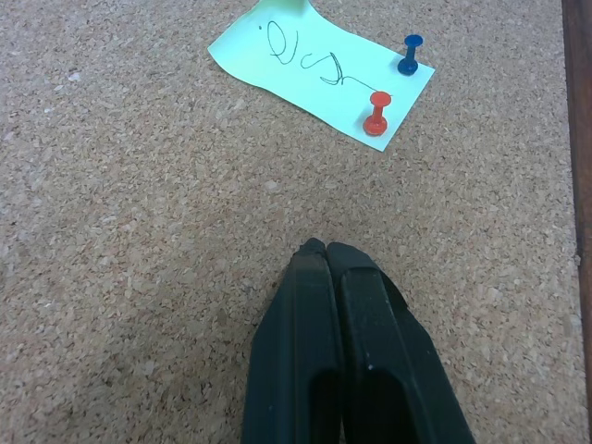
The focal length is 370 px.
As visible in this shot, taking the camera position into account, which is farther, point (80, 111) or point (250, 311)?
point (80, 111)

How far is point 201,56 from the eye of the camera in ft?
0.462

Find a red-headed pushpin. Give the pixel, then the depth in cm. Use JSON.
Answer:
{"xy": [375, 114], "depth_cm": 12.3}

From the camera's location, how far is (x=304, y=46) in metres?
0.147

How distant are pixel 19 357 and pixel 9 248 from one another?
0.032 meters

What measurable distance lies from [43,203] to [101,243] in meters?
0.024

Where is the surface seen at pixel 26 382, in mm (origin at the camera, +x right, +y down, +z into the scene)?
(-65, 38, 87)

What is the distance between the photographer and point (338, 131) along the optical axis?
0.419 ft

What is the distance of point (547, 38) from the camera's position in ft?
0.525

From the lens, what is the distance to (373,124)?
126mm

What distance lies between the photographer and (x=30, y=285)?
0.097 metres

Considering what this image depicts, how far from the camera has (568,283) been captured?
0.350 ft

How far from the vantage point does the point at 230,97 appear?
132 mm

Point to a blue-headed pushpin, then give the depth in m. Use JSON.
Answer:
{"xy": [409, 55], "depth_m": 0.139}

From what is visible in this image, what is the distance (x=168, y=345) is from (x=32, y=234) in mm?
53

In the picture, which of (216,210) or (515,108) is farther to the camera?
(515,108)

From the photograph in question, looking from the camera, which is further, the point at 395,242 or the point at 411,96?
the point at 411,96

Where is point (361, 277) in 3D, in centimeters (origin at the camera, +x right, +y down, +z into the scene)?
(1.4, 1.1, 7.6)

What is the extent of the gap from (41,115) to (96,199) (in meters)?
0.042
